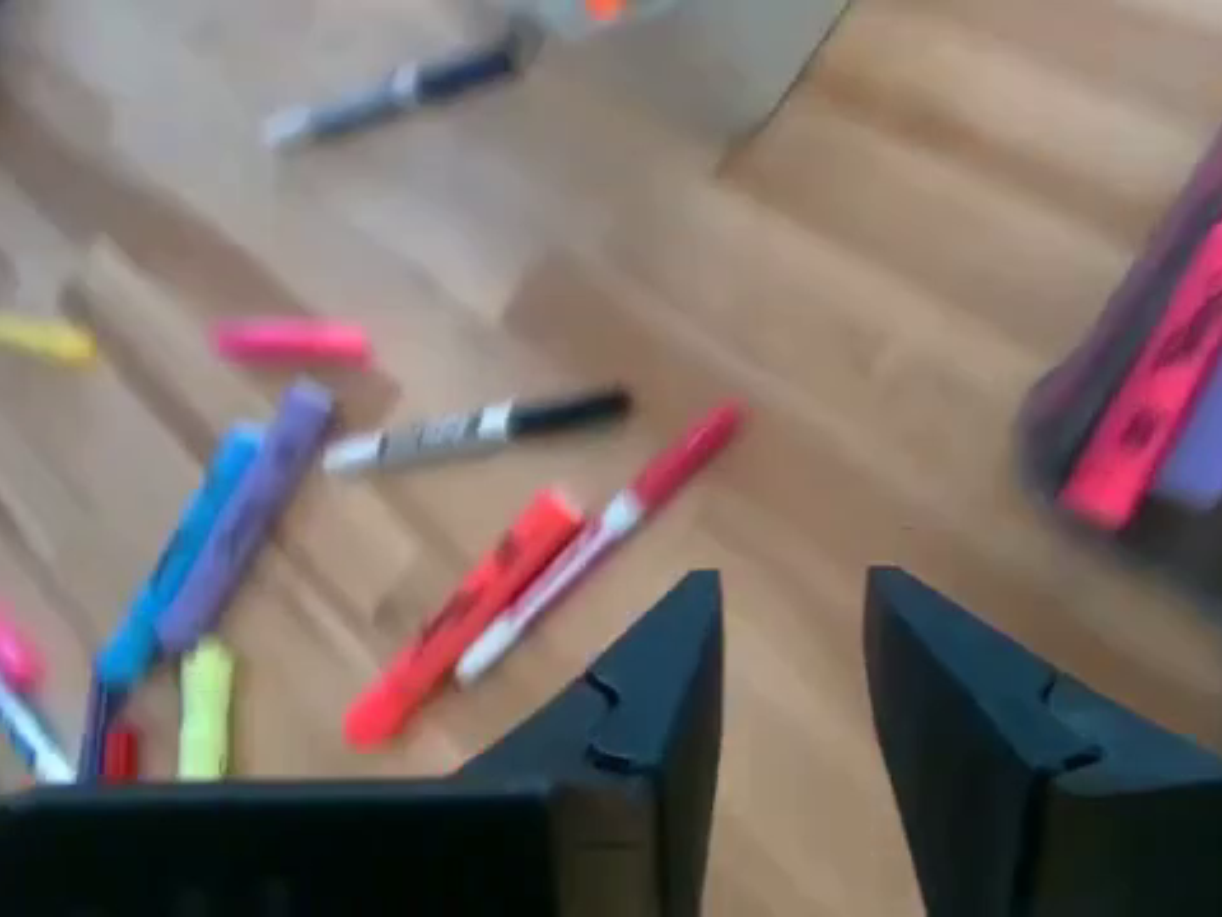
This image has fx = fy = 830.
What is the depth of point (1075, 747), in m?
0.06
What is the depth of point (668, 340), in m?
0.30
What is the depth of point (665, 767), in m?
0.06
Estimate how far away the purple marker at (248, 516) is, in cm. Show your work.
Physical span ≈ 12.3 cm
Edges: (173, 651), (321, 387)
Apparent span = √((321 - 173)² + (651 - 387)²) = 303 px
Distance from the camera = focal length × physical span / apparent span = 830 × 12.3 / 303 = 33.7 cm
